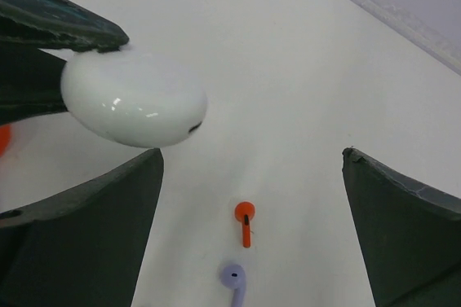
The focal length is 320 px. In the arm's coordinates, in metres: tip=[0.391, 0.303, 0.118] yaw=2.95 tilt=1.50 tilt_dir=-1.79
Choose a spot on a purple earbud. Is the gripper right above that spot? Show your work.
Purple earbud: pixel (233, 274)
Spot straight below the gripper: (197, 218)
Error right in the image ≈ 0.026 m
Error up in the image ≈ -0.037 m
Image right, in the arm's axes = (cos(yaw), sin(yaw)) = (cos(2.95), sin(2.95)) = (-0.982, 0.190)
Image up, in the arm's axes = (-sin(yaw), cos(yaw)) = (-0.190, -0.982)
Move = error right × image right + error up × image up = 0.026 × (-0.982, 0.190) + (-0.037) × (-0.190, -0.982) = (-0.019, 0.041) m
New position = tip + move = (0.391, 0.303) + (-0.019, 0.041) = (0.372, 0.344) m
Distance to move = √((-0.019)² + 0.041²) = 0.045 m
Lined up (within 0.02 m)? 0.045 ≥ 0.02, so no
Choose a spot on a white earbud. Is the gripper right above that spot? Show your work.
White earbud: pixel (139, 100)
Spot straight below the gripper: (197, 218)
Error right in the image ≈ -0.053 m
Error up in the image ≈ -0.011 m (measured parallel to the ground, though from here the point appears above the landing spot)
Image right, in the arm's axes = (cos(yaw), sin(yaw)) = (cos(2.95), sin(2.95)) = (-0.982, 0.190)
Image up, in the arm's axes = (-sin(yaw), cos(yaw)) = (-0.190, -0.982)
Move = error right × image right + error up × image up = -0.053 × (-0.982, 0.190) + (-0.011) × (-0.190, -0.982) = (0.054, 0.001) m
New position = tip + move = (0.391, 0.303) + (0.054, 0.001) = (0.445, 0.304) m
Distance to move = √(0.054² + 0.001²) = 0.054 m
Lined up (within 0.02 m)? 0.054 ≥ 0.02, so no
